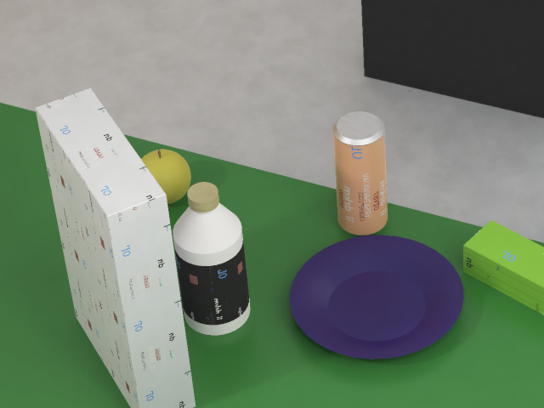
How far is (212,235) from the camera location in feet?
5.929

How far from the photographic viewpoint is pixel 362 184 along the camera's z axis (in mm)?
1925

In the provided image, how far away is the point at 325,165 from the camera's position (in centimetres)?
349.1

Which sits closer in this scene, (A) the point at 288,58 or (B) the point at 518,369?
(B) the point at 518,369

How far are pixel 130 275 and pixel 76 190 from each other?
94 millimetres

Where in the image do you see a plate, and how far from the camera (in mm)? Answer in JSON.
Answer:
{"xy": [376, 297], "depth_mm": 1906}

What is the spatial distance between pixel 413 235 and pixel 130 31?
1.955 meters

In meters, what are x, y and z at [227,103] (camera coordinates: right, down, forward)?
(-0.087, -0.197, 3.646)

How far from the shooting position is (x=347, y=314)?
1.891 m

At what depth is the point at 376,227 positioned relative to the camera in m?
1.971

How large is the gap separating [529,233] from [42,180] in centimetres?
143.4

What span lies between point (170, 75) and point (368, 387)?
1972 millimetres

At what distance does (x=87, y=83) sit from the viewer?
3.720m

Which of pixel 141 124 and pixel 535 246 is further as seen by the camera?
pixel 141 124

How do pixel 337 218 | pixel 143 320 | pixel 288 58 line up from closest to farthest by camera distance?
pixel 143 320 < pixel 337 218 < pixel 288 58

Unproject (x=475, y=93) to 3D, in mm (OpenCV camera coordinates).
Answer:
(390, -211, 3578)

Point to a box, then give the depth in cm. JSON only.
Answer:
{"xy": [117, 252], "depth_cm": 164.4}

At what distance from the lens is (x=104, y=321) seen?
1.790 meters

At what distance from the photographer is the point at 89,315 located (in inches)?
72.71
